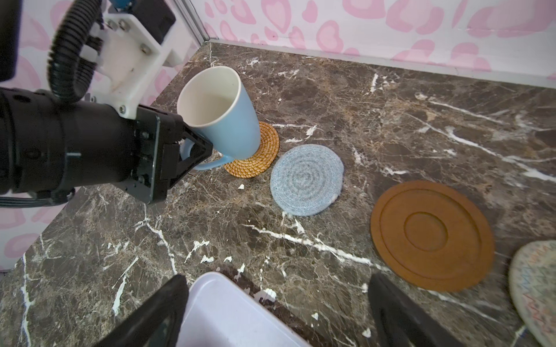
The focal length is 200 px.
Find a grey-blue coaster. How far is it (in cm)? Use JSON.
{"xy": [307, 180], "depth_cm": 28.0}
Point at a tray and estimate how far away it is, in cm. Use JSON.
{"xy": [228, 313], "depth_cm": 24.0}
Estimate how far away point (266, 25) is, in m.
0.45
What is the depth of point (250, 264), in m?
0.26
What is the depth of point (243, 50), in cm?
48.0
